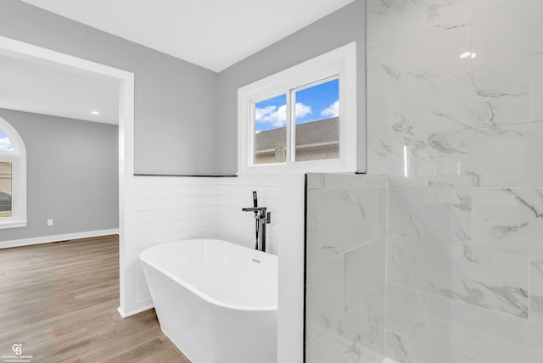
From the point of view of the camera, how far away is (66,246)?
4738mm

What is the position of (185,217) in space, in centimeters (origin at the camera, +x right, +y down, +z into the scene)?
(-95, 40, 281)

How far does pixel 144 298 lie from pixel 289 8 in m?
2.89

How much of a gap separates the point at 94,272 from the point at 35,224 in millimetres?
2690

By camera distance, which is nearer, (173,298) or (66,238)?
(173,298)

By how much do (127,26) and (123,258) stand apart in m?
2.08

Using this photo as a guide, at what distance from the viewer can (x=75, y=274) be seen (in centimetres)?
335

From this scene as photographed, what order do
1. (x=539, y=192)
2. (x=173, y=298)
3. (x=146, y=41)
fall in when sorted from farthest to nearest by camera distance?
(x=146, y=41), (x=173, y=298), (x=539, y=192)

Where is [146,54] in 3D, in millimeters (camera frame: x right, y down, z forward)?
(-1248, -1265, 2531)

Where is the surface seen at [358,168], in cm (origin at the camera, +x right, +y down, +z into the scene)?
(61, -9, 179)

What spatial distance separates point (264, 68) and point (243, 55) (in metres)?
0.34

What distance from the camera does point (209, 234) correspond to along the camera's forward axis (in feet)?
9.89

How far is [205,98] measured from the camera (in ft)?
9.92

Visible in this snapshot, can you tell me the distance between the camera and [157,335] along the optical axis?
6.76 feet

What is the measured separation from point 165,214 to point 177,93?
4.29 ft

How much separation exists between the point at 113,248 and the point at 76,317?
2657 mm

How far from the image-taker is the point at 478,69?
128 cm

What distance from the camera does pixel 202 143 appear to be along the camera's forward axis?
2990mm

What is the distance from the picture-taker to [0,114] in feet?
15.1

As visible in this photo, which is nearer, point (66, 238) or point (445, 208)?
point (445, 208)

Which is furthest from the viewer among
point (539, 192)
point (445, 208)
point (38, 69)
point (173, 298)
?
point (38, 69)

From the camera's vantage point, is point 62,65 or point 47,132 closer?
point 62,65

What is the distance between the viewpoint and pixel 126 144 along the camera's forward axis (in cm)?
239
